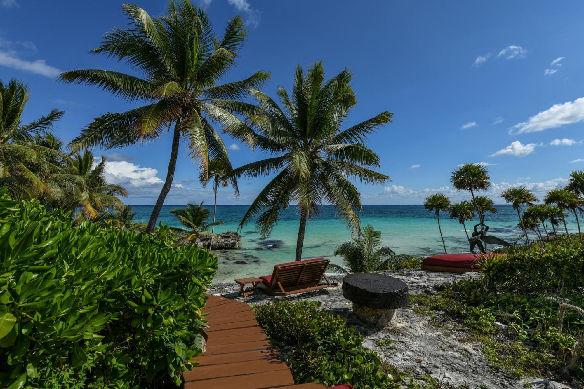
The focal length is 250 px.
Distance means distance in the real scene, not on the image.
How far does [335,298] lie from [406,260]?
7.85 m

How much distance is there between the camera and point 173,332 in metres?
1.92

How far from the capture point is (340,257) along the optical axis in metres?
21.7

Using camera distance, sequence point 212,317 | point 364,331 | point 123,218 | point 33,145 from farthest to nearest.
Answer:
point 123,218, point 33,145, point 364,331, point 212,317

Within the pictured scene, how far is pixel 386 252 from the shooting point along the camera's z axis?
12656mm

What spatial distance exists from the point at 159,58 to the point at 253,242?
2384 cm

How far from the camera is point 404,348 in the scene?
157 inches

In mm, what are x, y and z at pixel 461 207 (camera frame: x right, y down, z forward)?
(16489, 1252, 24156)

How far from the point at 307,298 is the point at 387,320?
2.59 meters

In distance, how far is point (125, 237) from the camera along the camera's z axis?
2.39m

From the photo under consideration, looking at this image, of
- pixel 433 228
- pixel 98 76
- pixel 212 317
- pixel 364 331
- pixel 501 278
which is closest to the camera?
pixel 212 317

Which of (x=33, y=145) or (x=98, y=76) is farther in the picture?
(x=33, y=145)

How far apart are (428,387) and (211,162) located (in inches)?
529

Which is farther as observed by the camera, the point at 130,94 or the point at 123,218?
the point at 123,218

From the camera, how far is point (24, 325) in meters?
1.10

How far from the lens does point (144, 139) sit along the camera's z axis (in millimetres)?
8570

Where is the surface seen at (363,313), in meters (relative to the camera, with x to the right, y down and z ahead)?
(1.43, 2.36, 4.92)

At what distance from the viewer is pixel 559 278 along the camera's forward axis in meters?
5.25

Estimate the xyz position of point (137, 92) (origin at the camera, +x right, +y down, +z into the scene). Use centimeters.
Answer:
(-607, -402, 977)

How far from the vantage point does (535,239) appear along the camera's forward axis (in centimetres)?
3269

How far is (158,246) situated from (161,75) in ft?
33.4

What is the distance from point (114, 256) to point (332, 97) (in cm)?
1091
